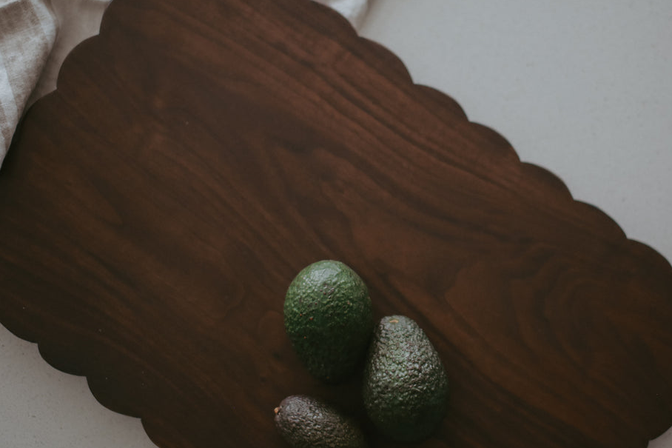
### How broad is the avocado at column 404, row 380? I need it in m. Roughly is fine.
0.07m

